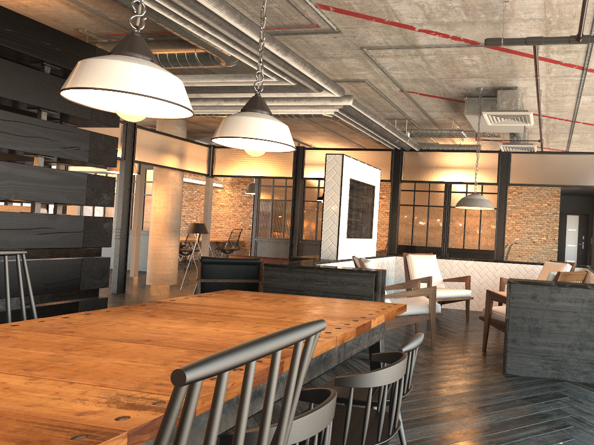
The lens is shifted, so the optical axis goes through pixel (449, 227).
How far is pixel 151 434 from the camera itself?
98cm

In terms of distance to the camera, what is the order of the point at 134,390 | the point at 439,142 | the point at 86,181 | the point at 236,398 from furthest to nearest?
the point at 439,142 > the point at 86,181 > the point at 236,398 > the point at 134,390

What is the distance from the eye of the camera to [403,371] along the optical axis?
1761 millimetres

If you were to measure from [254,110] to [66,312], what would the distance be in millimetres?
3512

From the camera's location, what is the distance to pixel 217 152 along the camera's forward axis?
9.64m

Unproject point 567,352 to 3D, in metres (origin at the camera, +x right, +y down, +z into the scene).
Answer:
(1.01, 1.07, 4.13)

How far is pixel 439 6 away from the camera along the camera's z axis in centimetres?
403

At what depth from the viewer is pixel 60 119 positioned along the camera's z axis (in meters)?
4.45

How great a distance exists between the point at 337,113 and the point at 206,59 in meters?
1.95

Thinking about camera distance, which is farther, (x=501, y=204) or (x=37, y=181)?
(x=501, y=204)

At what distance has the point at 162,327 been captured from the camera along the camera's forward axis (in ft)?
5.98

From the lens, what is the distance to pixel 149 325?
6.08ft

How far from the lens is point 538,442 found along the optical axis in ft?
9.31

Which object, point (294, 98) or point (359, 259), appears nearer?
point (359, 259)

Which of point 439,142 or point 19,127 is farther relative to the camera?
point 439,142

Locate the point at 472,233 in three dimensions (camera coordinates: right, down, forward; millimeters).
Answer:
(448, 117, 9637)

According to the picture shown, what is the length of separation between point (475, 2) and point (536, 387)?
10.4 feet

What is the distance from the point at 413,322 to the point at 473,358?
2.58 feet

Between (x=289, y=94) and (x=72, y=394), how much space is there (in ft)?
16.2

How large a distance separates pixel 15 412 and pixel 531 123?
5952mm

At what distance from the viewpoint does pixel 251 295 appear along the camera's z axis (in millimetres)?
2764

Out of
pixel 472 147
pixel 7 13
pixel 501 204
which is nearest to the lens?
pixel 7 13

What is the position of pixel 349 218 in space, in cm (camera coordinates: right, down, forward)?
(-128, -11, 613)
